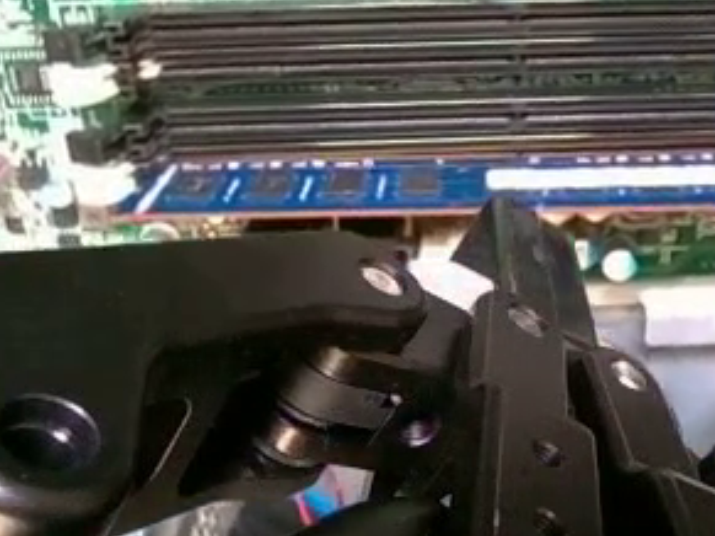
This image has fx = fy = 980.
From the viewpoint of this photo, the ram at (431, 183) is 19.4 centimetres away.
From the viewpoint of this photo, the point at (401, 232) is 21.3 centimetres away.
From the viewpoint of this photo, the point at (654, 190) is 18.5 centimetres away.
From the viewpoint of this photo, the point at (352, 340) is 10.6 centimetres away.
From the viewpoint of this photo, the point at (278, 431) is 10.7 centimetres away.
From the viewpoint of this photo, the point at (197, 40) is 20.4 centimetres away.
